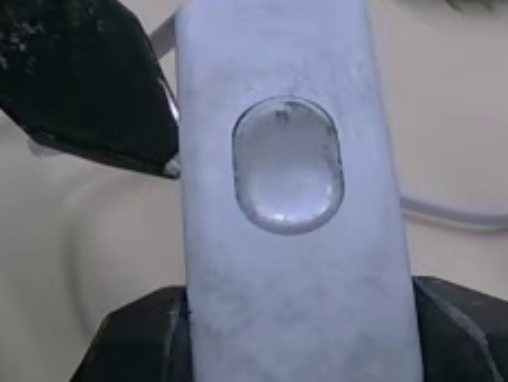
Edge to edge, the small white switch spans 1.2 cm.
